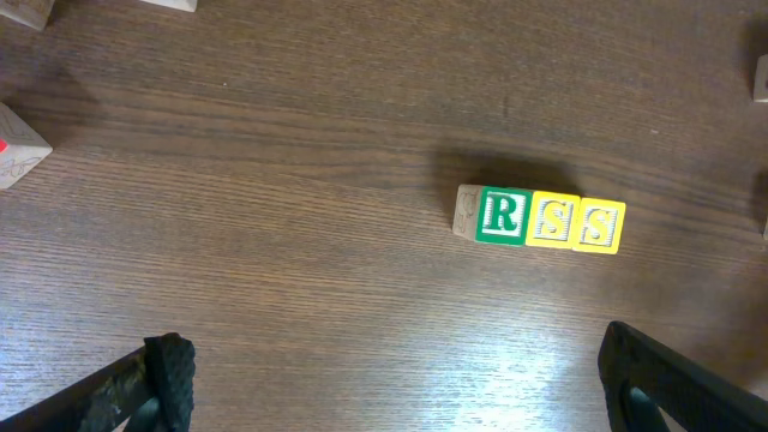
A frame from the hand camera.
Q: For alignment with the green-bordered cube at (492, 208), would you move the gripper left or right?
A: Looks like right.
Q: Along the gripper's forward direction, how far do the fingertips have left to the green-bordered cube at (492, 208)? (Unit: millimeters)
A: It's 115 mm.
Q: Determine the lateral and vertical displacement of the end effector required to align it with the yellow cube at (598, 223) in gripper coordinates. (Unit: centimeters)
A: Shift 12.2 cm to the right and 2.9 cm down.
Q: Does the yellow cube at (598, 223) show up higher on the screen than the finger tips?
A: Yes.
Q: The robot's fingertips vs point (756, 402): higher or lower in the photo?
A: The robot's fingertips are higher in the photo.
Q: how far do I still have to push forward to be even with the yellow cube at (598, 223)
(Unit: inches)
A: Still 4.9 in.
